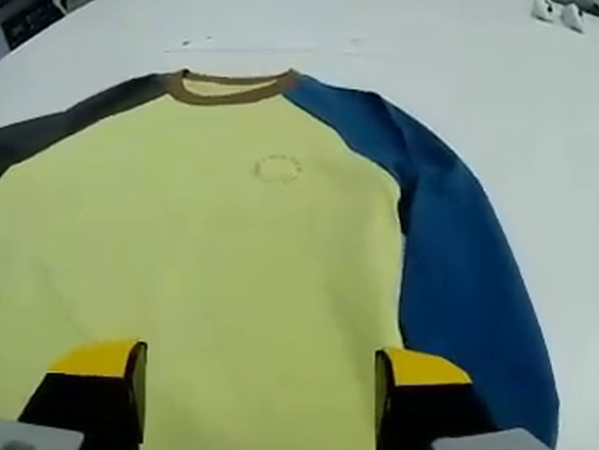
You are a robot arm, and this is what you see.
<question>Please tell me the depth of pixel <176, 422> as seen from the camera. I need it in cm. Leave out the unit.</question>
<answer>15.0</answer>
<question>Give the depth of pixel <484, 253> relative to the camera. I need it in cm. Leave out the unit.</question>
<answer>20.2</answer>
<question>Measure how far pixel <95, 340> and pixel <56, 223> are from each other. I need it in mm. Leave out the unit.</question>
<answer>106</answer>
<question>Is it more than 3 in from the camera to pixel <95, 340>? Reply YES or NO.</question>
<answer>YES</answer>
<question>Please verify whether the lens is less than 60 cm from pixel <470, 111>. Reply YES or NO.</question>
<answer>YES</answer>
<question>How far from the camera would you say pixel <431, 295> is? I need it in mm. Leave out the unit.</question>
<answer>189</answer>
